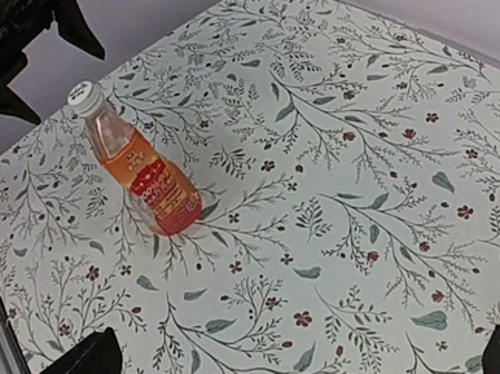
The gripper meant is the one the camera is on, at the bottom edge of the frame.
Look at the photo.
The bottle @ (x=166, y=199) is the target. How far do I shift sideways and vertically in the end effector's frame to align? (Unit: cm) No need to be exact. left: 13cm / down: 15cm
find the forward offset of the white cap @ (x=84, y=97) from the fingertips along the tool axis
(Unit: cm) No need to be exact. 29cm
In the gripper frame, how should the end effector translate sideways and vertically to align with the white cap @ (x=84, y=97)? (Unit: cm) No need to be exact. left: 20cm / down: 4cm
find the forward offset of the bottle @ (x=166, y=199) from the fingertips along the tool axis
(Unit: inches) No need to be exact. 12in
